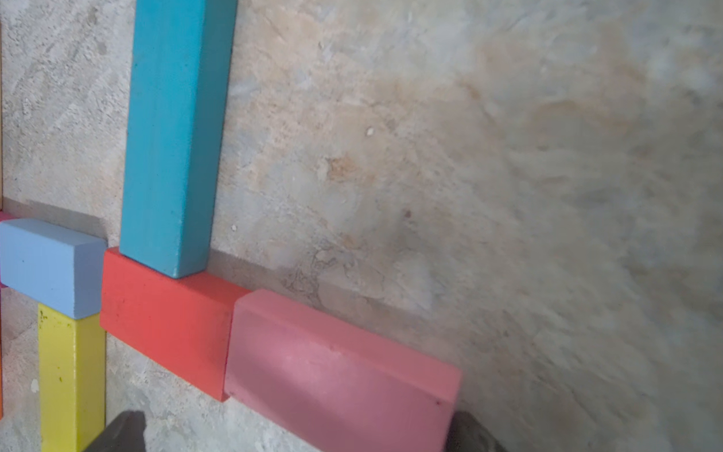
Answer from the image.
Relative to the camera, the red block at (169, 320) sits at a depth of 0.12 metres.
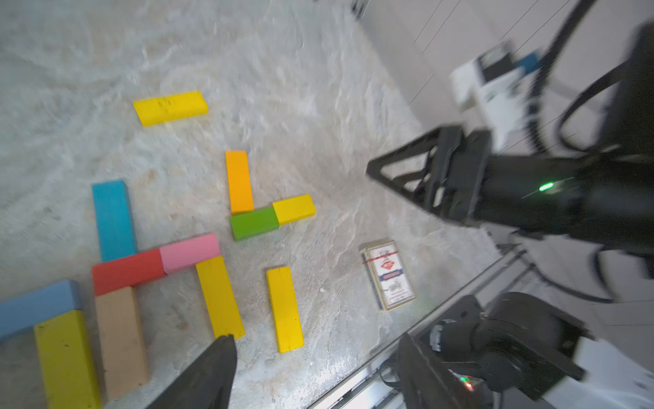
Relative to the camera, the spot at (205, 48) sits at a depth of 0.40 metres.
